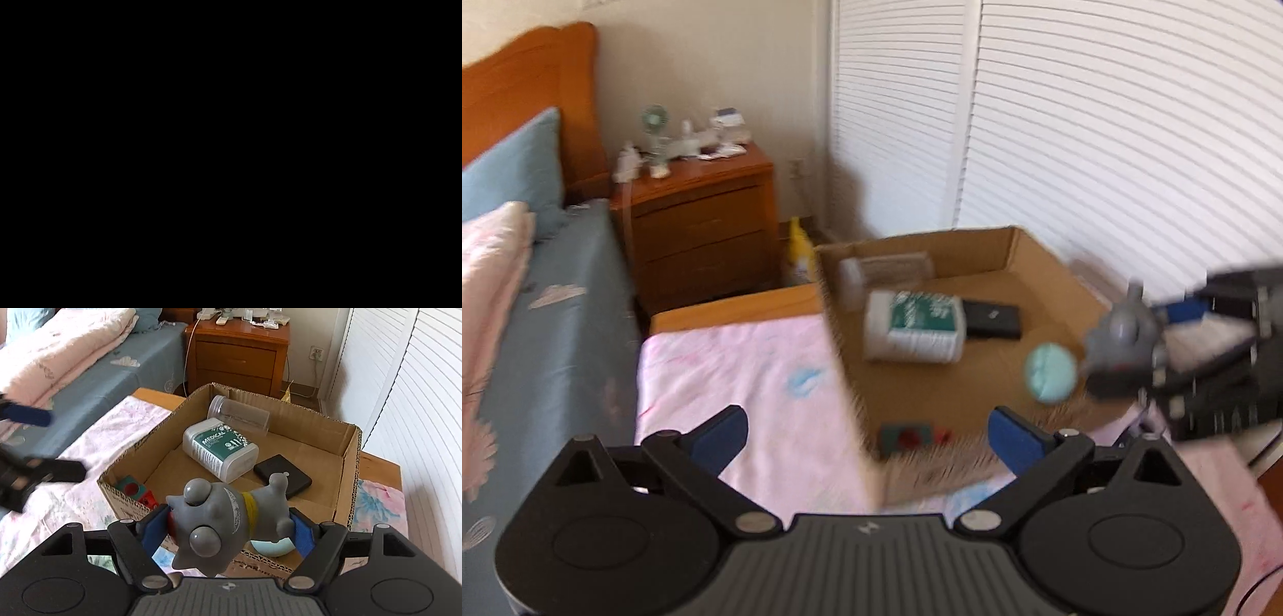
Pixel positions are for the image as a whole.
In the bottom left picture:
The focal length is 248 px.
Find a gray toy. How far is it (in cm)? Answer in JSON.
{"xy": [223, 520], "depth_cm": 11.3}
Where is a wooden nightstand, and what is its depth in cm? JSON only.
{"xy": [237, 350], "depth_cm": 105.9}
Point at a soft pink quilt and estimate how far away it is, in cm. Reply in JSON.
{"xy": [64, 346], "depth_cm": 67.6}
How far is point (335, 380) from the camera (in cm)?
131.9
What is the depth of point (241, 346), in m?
1.04
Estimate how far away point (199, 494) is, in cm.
11.6
